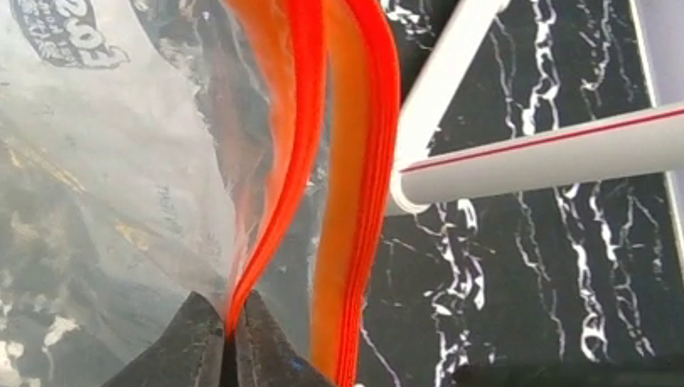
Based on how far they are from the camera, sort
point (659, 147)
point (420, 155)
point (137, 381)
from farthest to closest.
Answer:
1. point (420, 155)
2. point (659, 147)
3. point (137, 381)

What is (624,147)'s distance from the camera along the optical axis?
303 millimetres

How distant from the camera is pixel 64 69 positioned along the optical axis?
35.4 centimetres

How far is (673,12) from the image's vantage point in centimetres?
66.4

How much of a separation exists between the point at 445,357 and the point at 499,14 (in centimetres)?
24.6

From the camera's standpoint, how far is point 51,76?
1.147ft

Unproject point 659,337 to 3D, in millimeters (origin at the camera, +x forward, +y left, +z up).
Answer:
(617, -251, -116)

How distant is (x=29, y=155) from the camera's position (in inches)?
13.35

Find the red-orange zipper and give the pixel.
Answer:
(297, 42)

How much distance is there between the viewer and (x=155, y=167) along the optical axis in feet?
1.247

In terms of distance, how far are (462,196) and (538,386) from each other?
0.202 meters

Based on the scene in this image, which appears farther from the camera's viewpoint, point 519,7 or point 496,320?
point 519,7

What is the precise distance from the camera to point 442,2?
51.4 centimetres

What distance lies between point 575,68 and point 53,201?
1.343 feet

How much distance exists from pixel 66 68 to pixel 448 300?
284 millimetres

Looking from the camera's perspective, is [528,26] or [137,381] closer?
[137,381]

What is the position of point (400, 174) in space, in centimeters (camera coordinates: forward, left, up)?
(41.5, -3.1, 1.0)

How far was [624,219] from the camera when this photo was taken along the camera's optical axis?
0.601 meters
